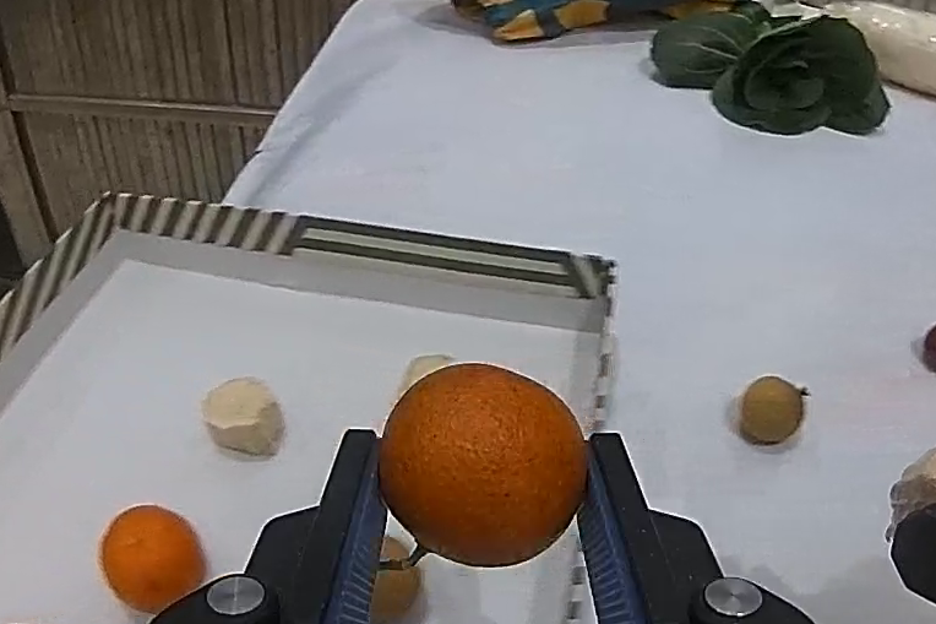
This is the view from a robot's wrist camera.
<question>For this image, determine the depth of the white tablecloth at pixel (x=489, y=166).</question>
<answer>about 40.1 centimetres</answer>
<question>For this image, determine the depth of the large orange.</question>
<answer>about 10.0 centimetres</answer>
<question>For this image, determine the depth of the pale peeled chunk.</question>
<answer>about 23.8 centimetres</answer>
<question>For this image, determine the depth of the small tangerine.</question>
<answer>about 18.6 centimetres</answer>
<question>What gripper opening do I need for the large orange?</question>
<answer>about 3.0 centimetres</answer>
